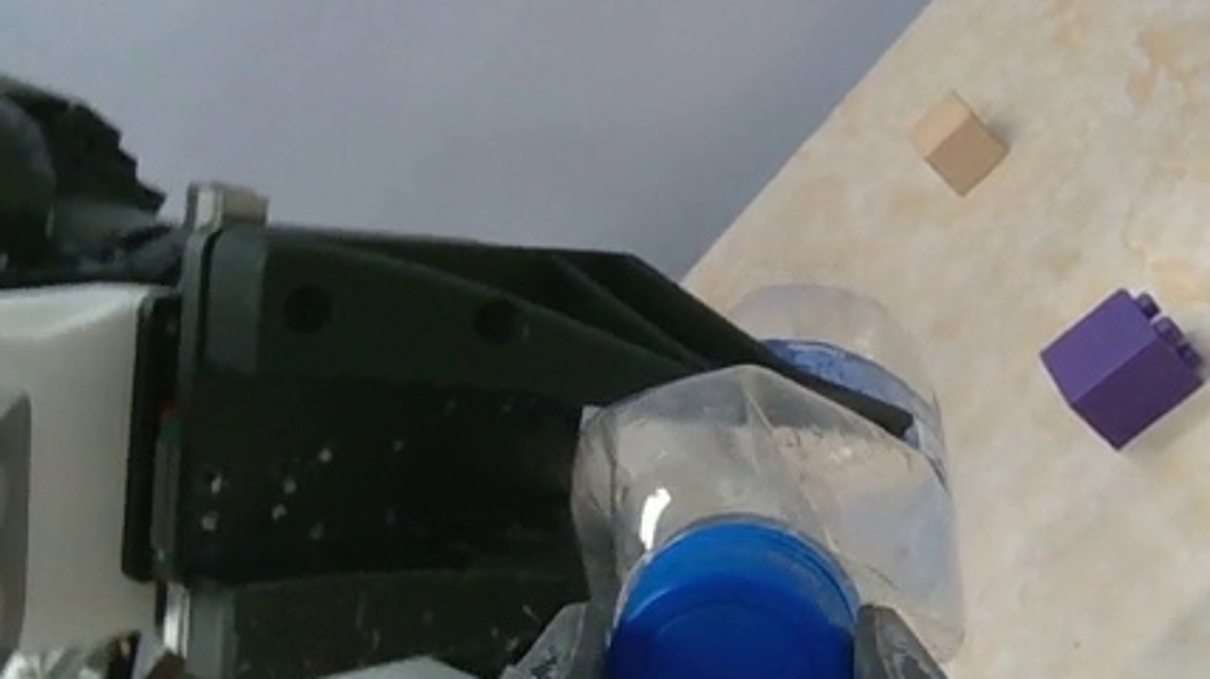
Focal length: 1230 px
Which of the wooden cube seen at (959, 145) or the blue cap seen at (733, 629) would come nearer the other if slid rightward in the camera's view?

The blue cap.

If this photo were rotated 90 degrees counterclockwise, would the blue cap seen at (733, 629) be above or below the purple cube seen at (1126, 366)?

Below.

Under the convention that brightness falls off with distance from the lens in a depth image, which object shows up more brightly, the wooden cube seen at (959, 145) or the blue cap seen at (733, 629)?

The blue cap.

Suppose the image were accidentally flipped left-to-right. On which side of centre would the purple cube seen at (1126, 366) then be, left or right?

Left.

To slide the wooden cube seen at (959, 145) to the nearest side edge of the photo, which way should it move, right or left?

Right.

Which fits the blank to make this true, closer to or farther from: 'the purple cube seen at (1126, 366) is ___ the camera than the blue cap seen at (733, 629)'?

Farther from.

